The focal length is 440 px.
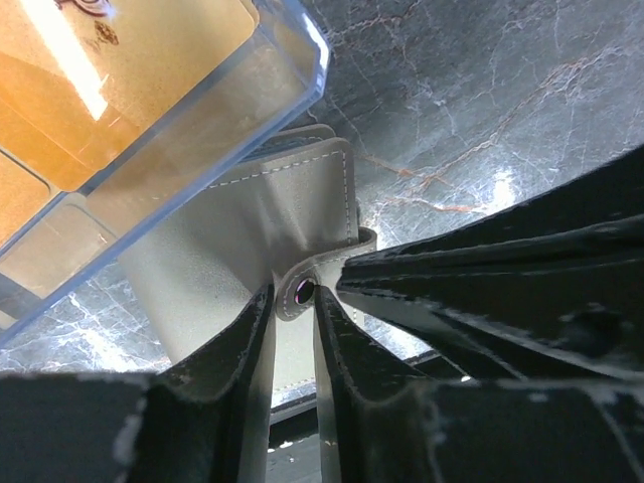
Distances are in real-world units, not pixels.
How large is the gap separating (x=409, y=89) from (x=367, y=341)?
8.2cm

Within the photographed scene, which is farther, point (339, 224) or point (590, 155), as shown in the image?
point (590, 155)

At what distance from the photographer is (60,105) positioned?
0.312 ft

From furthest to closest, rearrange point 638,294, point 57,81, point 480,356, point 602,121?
1. point 602,121
2. point 480,356
3. point 57,81
4. point 638,294

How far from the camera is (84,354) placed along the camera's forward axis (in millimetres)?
166

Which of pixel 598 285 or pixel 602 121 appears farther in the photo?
pixel 602 121

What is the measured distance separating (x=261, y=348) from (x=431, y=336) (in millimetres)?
57

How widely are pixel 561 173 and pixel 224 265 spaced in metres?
0.134

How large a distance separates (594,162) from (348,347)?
140 millimetres

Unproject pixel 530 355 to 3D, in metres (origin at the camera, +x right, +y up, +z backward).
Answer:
(0.048, -0.026, -0.102)

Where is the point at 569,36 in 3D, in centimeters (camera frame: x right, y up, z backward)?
(7.8, 6.5, -14.1)

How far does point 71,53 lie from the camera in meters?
0.090

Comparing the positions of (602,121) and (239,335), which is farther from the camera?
(602,121)

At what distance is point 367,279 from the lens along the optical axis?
0.122 metres

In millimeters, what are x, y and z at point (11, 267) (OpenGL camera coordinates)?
(-99, -8, -133)

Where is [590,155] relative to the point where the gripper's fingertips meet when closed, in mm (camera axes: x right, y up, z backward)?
(113, 52, -23)

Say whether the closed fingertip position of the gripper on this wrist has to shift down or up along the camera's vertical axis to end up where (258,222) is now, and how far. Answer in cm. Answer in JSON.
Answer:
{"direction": "up", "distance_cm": 2.5}

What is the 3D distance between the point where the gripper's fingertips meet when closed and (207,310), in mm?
31

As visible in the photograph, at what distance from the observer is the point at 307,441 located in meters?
0.242

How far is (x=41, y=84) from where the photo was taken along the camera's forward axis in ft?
0.301

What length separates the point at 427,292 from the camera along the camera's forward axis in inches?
4.02

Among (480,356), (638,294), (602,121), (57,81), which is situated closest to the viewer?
(638,294)

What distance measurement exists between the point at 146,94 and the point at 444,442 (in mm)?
97

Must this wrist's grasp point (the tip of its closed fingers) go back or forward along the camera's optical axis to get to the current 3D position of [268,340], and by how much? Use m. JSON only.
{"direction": "back", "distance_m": 0.045}

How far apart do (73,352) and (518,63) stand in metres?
0.190

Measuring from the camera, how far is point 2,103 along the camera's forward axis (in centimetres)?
9.2

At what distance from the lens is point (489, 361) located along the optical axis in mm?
122
